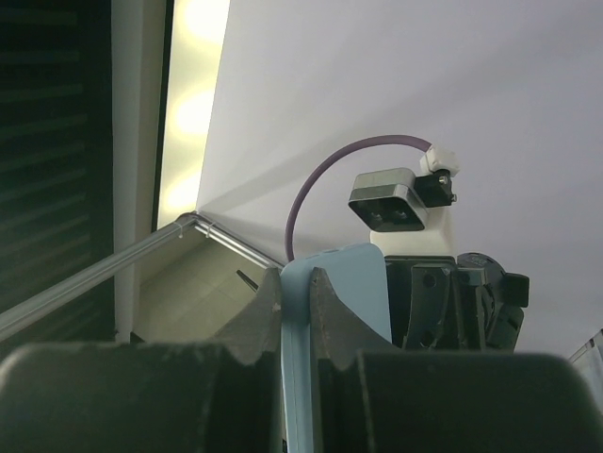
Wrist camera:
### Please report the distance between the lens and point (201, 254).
About 390.9 cm

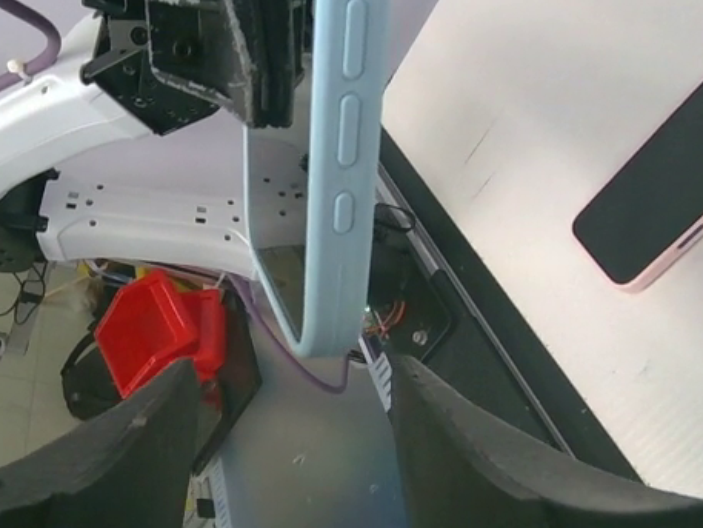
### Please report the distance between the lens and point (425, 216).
About 60.6 cm

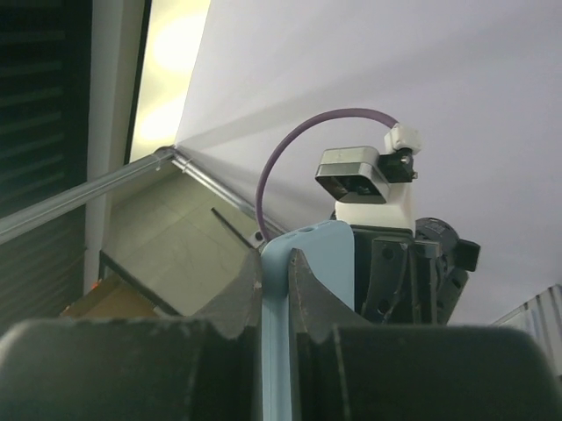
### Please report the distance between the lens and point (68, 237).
About 310.1 cm

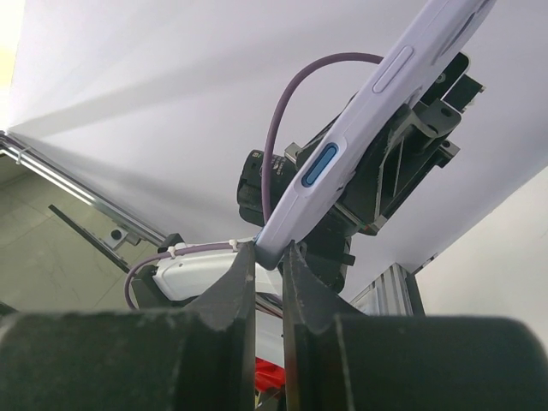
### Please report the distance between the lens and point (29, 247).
About 256.0 cm

